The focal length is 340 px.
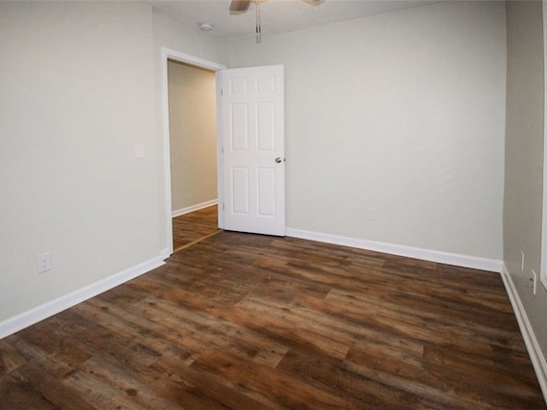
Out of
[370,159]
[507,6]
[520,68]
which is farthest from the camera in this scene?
[370,159]

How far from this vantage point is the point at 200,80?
5.97m

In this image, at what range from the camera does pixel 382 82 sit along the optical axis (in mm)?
3574

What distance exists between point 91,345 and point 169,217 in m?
1.70

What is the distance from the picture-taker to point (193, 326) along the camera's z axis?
7.33ft

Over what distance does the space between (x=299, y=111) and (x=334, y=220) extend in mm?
1395

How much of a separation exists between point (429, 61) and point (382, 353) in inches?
110

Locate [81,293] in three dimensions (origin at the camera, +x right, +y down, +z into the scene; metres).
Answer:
(-1.50, 0.69, 2.60)

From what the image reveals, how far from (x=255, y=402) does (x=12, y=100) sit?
7.51ft

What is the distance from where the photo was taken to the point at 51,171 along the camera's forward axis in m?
2.34

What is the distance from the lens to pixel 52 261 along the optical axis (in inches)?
94.5

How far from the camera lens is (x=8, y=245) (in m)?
2.13

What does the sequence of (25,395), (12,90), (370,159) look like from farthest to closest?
(370,159) > (12,90) > (25,395)

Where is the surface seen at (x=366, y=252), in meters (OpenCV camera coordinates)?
(1.02, 0.53, 3.75)

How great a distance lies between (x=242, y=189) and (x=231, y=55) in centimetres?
176

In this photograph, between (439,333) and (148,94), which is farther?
(148,94)

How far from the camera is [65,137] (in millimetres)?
2414

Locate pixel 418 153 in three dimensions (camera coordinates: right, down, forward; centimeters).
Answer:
(147, -52, 347)

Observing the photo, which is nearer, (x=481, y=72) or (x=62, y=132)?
(x=62, y=132)

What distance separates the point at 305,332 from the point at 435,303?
1101 mm

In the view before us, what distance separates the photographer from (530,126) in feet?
7.19

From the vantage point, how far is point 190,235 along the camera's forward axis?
440 cm
